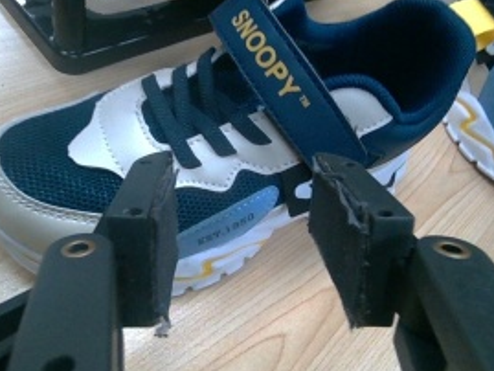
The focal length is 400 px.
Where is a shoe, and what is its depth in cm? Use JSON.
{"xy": [311, 87], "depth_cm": 14.3}
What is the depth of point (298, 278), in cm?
19.9
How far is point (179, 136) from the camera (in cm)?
14.9
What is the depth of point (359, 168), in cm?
10.2
